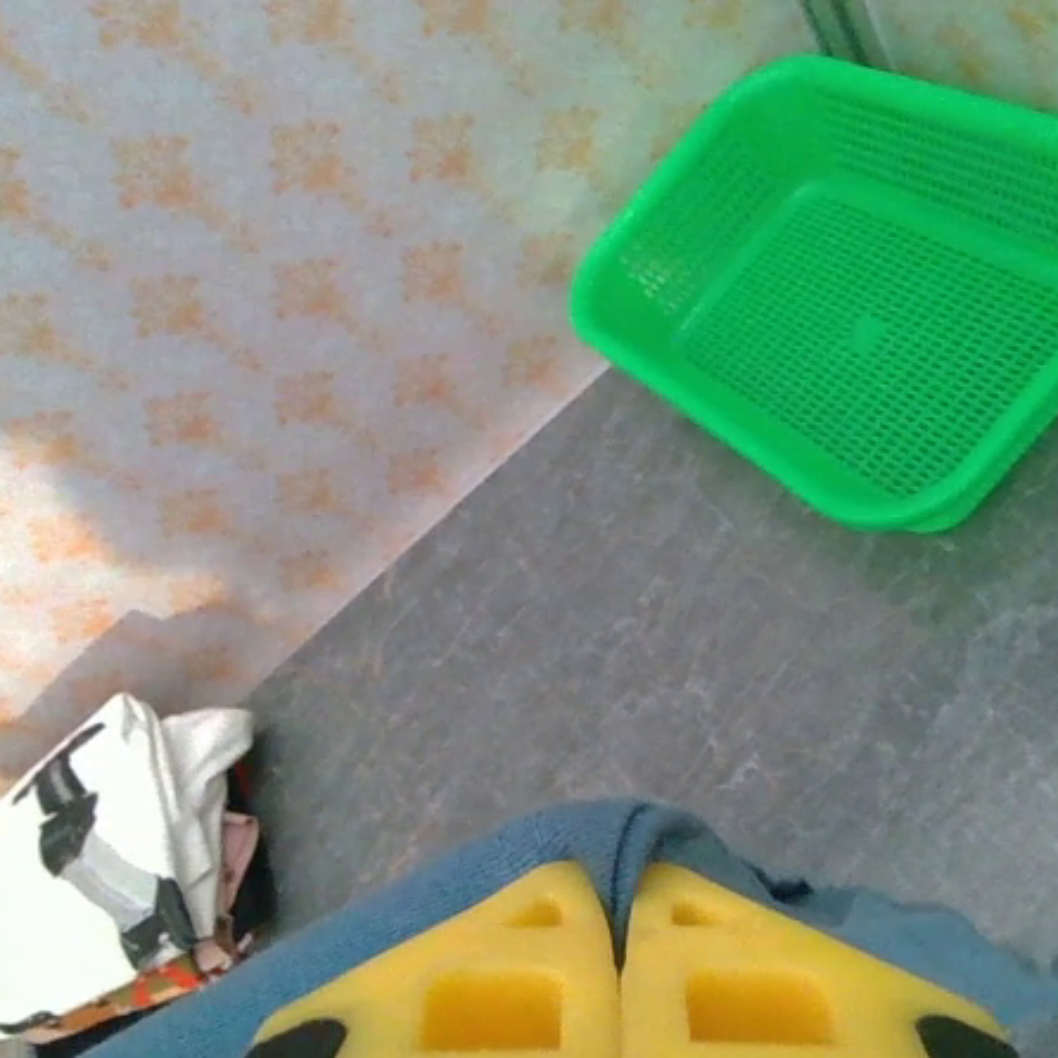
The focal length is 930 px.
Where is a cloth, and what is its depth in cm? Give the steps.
Pixel: (96, 864)
Endpoints: (70, 1012), (130, 697)
Size in the image = √((130 - 70)² + (1012 - 697)²) = 321 px
True size ≈ 23.8 cm
Distance from the camera = focal length × true size / size in the image = 930 × 23.8 / 321 = 69.0 cm
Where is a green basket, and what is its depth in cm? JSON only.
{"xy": [876, 271], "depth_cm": 67.5}
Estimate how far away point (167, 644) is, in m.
0.85
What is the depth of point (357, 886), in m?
0.72
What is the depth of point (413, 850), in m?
0.71
